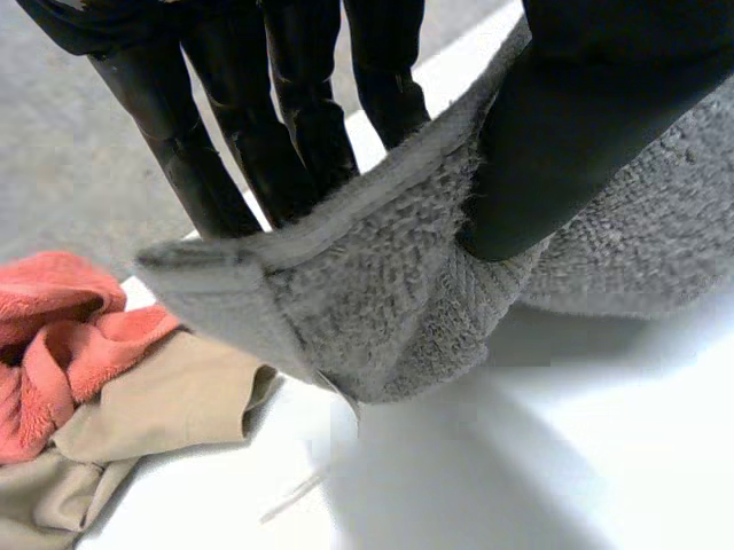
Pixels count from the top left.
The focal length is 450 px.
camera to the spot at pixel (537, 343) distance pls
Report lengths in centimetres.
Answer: 22.0 centimetres
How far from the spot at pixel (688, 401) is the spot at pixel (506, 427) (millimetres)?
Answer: 72 millimetres
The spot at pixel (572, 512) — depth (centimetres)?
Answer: 16.5 centimetres
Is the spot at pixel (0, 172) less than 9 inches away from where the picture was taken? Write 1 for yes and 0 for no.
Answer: 0
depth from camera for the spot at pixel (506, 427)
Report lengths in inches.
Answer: 7.7 inches
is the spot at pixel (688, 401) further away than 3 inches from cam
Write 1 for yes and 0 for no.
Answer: 1
